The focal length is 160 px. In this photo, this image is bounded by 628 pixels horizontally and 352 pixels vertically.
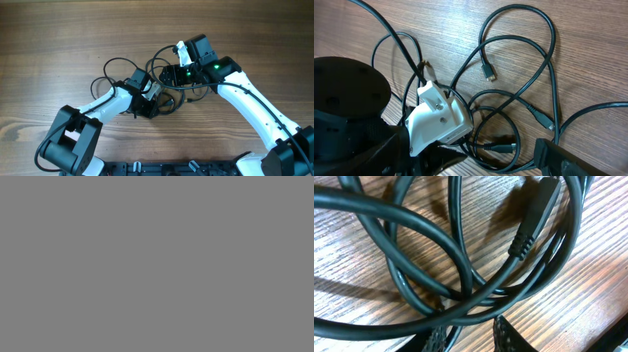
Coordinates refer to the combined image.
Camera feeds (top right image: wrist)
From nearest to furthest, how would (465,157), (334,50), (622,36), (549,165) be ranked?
(549,165) < (622,36) < (465,157) < (334,50)

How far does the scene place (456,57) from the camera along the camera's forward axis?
0.931 feet

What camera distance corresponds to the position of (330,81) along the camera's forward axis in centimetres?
10.7

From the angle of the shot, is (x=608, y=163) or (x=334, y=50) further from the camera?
(x=334, y=50)

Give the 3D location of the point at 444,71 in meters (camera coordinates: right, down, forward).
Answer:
(-0.047, -0.031, 0.296)

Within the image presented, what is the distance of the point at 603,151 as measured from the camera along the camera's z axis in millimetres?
191

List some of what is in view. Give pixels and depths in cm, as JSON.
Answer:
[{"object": "plug", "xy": [503, 146], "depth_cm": 23.6}]

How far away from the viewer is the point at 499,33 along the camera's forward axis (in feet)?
0.81

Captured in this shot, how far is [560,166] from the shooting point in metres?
0.07

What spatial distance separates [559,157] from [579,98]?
164 mm

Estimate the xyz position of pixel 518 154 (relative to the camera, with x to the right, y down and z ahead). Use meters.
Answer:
(0.070, 0.096, 0.227)

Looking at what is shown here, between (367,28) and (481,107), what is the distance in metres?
0.37

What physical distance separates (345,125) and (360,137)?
0.073 ft

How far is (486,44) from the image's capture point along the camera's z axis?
0.844 feet

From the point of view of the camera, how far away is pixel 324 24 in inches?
20.03

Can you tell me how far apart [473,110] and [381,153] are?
0.20 metres

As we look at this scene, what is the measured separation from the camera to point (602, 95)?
190 mm

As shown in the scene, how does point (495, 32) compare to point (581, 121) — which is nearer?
point (581, 121)
